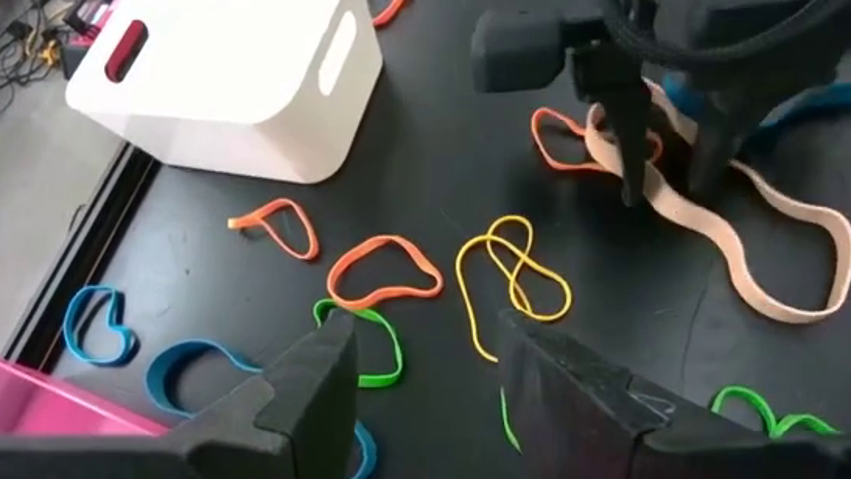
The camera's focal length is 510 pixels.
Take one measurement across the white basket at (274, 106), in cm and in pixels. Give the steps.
Real span ≈ 21.1 cm
Opposite edges: (97, 38), (376, 77)
Span in pixels = √((376 - 97)² + (77 - 38)²) = 282 px
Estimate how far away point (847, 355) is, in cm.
21.3
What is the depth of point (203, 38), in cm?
41.3
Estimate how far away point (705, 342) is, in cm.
23.2
